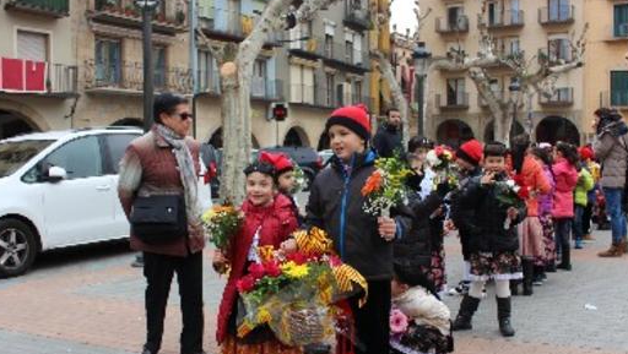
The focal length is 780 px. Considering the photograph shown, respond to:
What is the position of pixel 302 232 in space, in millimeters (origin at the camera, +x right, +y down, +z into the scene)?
(-64, 304, 4275)

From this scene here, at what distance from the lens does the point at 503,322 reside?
246 inches

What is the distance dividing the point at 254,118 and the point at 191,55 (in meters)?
5.88

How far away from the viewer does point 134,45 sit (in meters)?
30.3

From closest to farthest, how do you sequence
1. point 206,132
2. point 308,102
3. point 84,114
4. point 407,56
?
point 84,114 < point 206,132 < point 308,102 < point 407,56

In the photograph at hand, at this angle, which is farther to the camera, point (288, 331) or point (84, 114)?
point (84, 114)

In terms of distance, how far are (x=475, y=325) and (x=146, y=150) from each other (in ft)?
10.3

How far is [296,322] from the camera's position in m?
3.97

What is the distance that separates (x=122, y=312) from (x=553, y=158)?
19.3 ft

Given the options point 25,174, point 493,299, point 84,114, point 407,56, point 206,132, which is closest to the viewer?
point 493,299

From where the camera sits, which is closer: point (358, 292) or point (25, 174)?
point (358, 292)

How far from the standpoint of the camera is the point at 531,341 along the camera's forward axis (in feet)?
19.9

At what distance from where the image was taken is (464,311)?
6434mm

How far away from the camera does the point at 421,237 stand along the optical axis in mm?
5726

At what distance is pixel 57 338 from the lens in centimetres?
630

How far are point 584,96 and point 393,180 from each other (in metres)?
47.2

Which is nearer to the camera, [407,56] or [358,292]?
[358,292]

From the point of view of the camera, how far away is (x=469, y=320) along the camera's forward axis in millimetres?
6456

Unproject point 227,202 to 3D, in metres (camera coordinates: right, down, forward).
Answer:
(-0.55, 0.16, 4.94)

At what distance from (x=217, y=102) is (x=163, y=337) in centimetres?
2907

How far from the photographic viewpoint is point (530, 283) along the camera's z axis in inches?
319

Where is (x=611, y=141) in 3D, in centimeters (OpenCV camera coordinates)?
(410, -49, 1062)

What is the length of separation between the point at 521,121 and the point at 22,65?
29704mm
